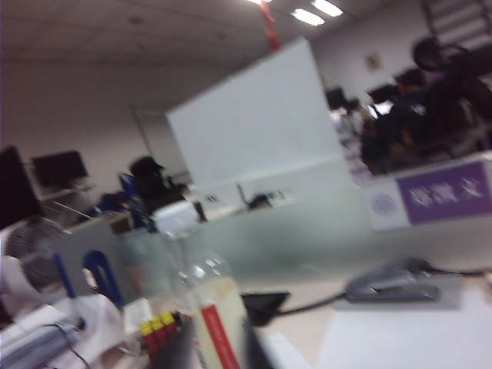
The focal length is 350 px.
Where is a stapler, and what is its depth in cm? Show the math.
Position in the image: (402, 280)
Opposite edges: (350, 281), (429, 279)
Size in pixels = √((429 - 350)² + (281 - 279)²) = 79 px
Real size ≈ 11.9 cm
Distance = focal length · real size / size in pixels = 350 · 11.9 / 79 = 52.7 cm
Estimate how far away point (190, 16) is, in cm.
468.9
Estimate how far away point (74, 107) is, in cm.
471.5
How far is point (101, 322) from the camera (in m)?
0.694
